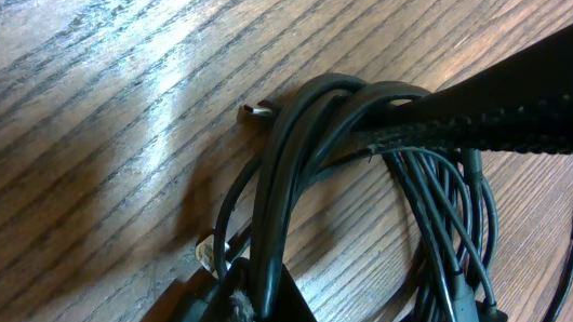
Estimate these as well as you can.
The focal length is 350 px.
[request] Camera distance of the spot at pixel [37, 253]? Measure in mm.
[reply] Depth: 87 millimetres.
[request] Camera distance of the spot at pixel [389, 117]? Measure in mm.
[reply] Depth: 110 millimetres.
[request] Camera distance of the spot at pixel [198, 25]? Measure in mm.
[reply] Depth: 101 millimetres.
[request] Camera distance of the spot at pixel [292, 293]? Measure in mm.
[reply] Depth: 73 millimetres.
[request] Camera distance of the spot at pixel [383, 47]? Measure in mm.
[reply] Depth: 141 millimetres.
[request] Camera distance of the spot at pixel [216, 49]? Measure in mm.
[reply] Depth: 105 millimetres.
